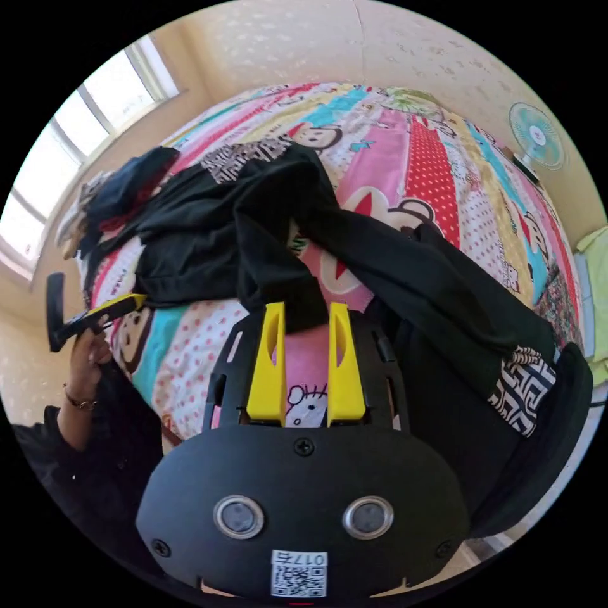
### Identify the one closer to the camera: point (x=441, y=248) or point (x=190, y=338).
Point (x=441, y=248)

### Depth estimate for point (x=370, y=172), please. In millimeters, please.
Approximately 255 millimetres

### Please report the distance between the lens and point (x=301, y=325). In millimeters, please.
Approximately 184 millimetres

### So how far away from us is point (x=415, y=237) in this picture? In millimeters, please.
Approximately 187 millimetres

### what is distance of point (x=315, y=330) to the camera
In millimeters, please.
Approximately 190 millimetres

